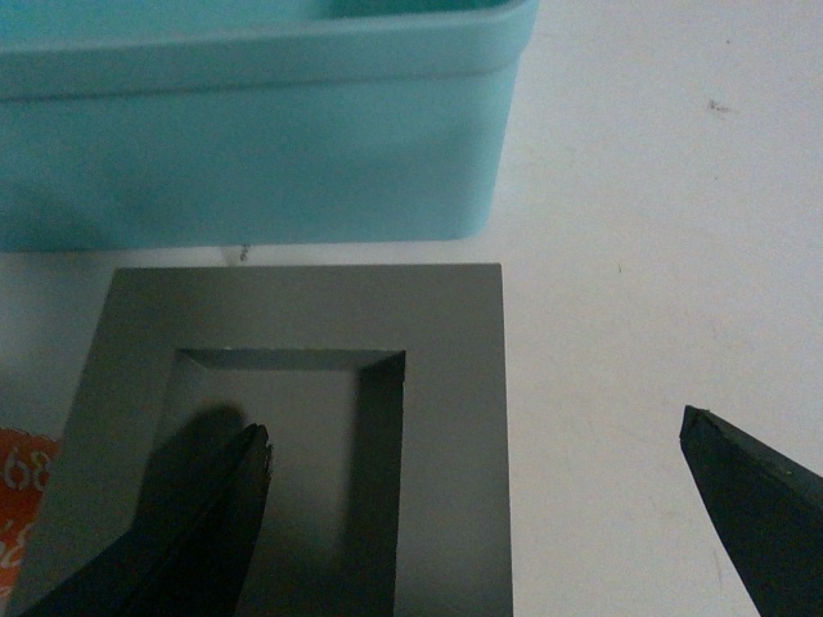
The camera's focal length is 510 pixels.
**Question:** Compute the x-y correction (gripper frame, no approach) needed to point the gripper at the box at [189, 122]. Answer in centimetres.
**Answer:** 6.8 cm left / 4.6 cm up.

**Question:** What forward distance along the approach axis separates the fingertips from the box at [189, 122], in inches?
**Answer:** 2.7 in.

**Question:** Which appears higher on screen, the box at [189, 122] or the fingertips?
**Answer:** The box at [189, 122].

